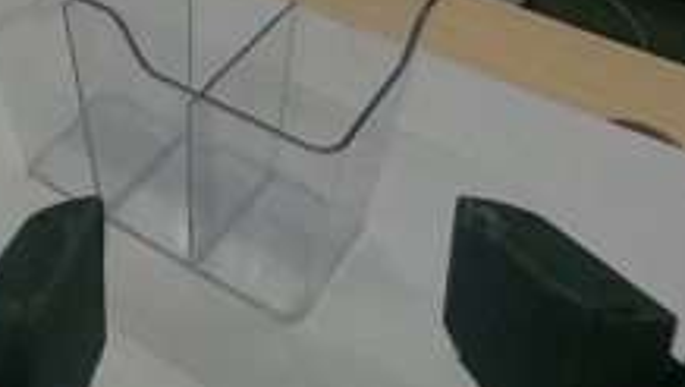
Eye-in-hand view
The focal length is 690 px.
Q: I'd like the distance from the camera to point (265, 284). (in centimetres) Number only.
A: 21.9
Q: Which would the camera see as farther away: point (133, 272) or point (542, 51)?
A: point (542, 51)
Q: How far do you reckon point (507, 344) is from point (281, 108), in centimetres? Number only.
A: 16.7
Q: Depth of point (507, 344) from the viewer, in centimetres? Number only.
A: 8.8
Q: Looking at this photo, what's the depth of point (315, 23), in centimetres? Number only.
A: 21.7
